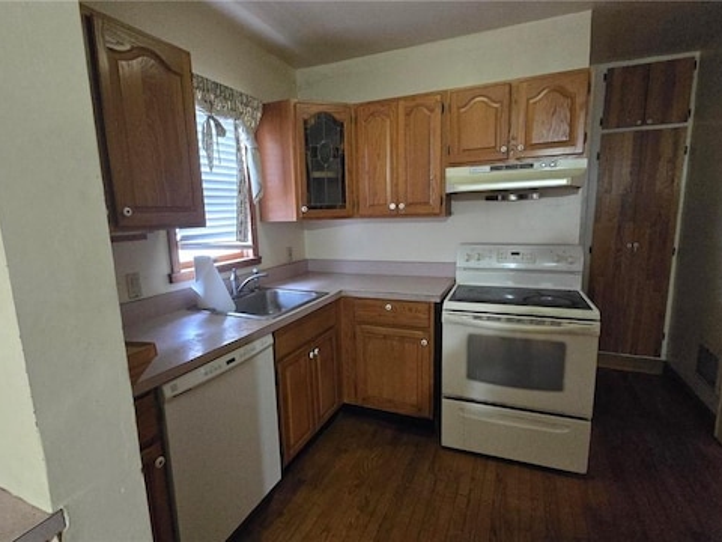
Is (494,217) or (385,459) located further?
(494,217)

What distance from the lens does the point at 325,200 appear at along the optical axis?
8.26 feet

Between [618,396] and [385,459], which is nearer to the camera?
[385,459]

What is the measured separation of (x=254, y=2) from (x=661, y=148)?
297cm

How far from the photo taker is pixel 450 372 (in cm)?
208

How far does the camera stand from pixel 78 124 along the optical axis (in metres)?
0.58

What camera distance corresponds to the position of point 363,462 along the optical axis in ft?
6.73

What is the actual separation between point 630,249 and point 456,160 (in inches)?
68.3

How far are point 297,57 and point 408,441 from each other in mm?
2685

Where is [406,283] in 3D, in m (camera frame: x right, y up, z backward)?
(0.31, -0.09, -2.48)

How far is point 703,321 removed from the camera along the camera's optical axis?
2472 mm

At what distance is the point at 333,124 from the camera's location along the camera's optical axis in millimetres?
2470

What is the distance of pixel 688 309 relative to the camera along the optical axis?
270 centimetres

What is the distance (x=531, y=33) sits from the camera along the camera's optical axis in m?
2.26

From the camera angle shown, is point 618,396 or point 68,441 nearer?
point 68,441

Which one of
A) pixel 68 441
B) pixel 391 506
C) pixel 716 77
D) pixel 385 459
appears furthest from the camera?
pixel 716 77

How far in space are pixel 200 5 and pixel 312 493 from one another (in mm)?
2558

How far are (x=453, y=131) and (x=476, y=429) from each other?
68.9 inches

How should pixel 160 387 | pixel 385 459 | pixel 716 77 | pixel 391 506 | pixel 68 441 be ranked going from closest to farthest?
pixel 68 441, pixel 160 387, pixel 391 506, pixel 385 459, pixel 716 77

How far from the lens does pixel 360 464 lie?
2.04 m

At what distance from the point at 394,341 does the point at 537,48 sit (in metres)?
1.97

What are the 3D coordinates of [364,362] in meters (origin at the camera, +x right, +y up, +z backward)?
(0.02, -0.58, -2.36)

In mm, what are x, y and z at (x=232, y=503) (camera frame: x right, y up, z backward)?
(-517, -935, -1487)
